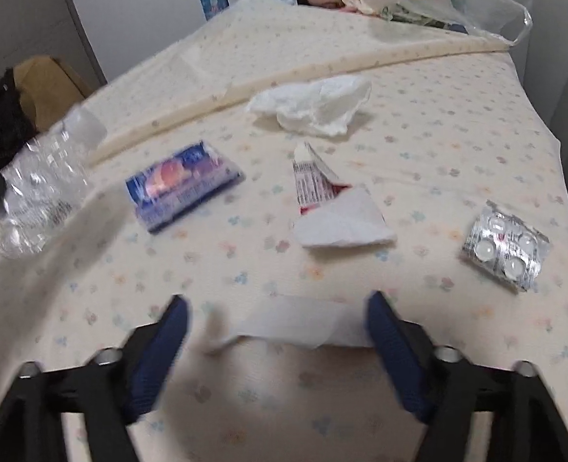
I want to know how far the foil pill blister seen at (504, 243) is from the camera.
11.3 centimetres.
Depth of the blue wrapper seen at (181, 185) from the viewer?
18.1 centimetres.
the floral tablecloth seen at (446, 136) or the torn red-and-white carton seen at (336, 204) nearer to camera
The torn red-and-white carton.
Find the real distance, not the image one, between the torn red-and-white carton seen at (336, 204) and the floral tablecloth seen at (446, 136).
13.5 centimetres.
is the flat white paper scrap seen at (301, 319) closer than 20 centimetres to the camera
Yes.
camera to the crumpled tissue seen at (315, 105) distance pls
20.3 centimetres.
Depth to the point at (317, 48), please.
36.7 centimetres.
